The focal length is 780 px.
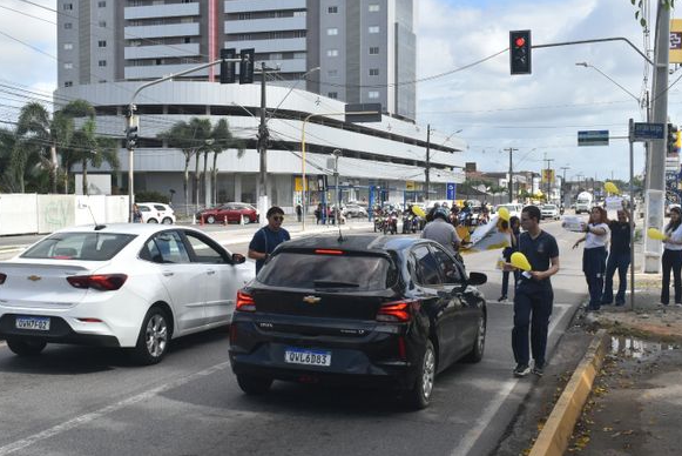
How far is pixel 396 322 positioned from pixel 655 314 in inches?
304

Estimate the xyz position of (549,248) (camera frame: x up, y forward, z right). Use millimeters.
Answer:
(-208, 7830, 2112)

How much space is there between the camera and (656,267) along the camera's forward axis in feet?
63.2

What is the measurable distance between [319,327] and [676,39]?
41029 mm

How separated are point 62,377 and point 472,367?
4.39 m

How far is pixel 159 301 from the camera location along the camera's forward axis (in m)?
8.49

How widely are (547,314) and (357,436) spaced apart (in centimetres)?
285

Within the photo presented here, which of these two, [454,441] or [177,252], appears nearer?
[454,441]

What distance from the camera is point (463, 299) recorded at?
805 cm

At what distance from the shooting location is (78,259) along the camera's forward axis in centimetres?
818

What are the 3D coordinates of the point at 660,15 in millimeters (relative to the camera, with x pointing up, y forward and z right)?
(4611, 16881, 6949)

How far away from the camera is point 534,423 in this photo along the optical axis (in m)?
6.51

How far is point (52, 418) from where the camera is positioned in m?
6.36

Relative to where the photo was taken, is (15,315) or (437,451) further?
(15,315)

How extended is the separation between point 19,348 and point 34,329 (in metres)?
1.13

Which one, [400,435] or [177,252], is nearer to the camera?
[400,435]

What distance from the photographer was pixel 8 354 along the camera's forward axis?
9.01 meters

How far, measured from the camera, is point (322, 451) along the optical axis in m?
5.63

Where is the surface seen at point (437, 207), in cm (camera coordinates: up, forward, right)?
(35, 1320, 164)

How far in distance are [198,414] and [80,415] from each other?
0.97 metres

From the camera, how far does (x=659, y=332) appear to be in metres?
11.0

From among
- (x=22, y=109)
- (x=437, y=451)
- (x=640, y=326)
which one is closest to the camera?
(x=437, y=451)

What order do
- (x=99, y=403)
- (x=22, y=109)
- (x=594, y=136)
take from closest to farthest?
(x=99, y=403) → (x=594, y=136) → (x=22, y=109)
